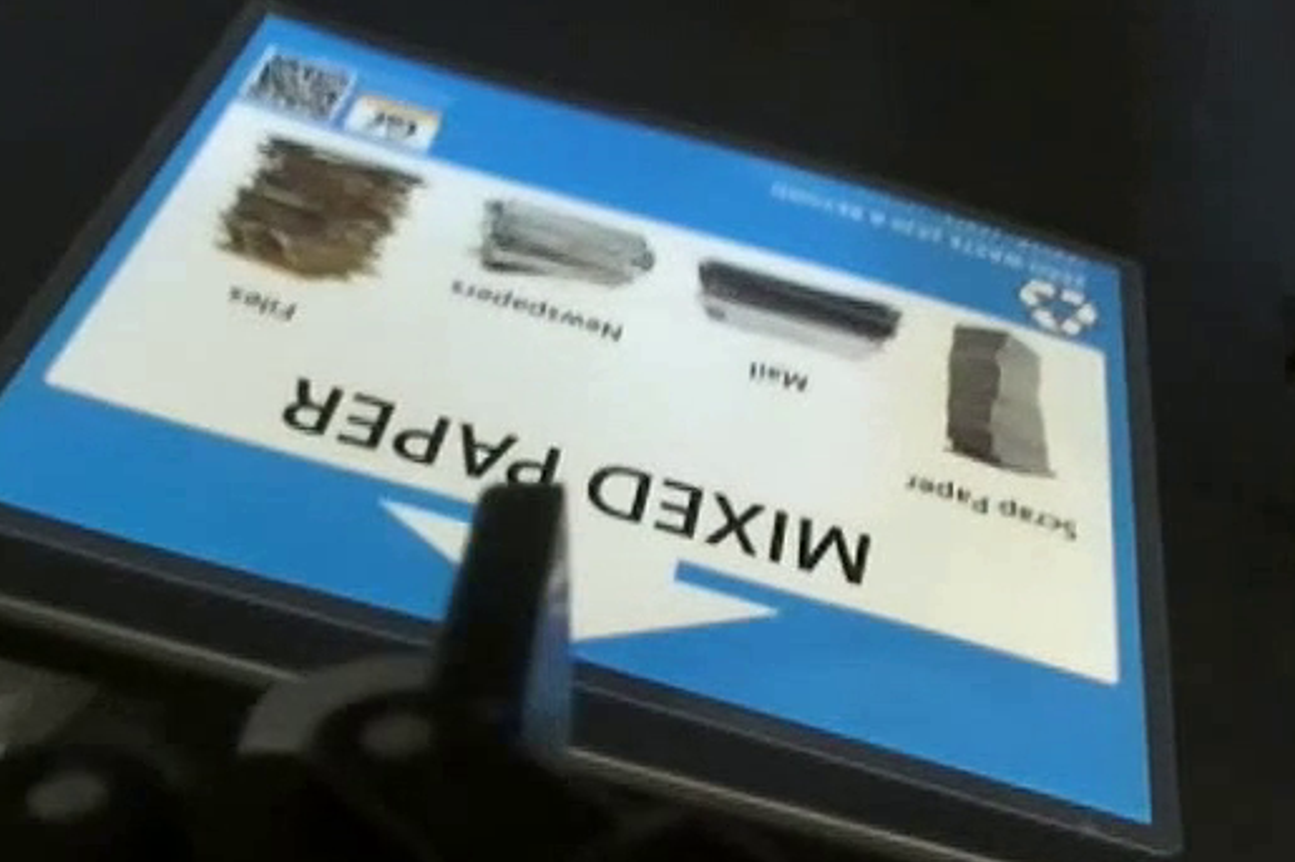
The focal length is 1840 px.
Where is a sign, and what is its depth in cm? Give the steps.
Position in the image: (446, 285)
Opposite edges: (92, 256), (1153, 563)
Size in the image = √((1153 - 92)² + (563 - 256)²) = 1105 px
True size ≈ 28.8 cm
Depth = focal length × true size / size in the image = 1840 × 28.8 / 1105 = 48.0 cm
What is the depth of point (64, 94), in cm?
52.5
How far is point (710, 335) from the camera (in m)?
0.514
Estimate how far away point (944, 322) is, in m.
0.548
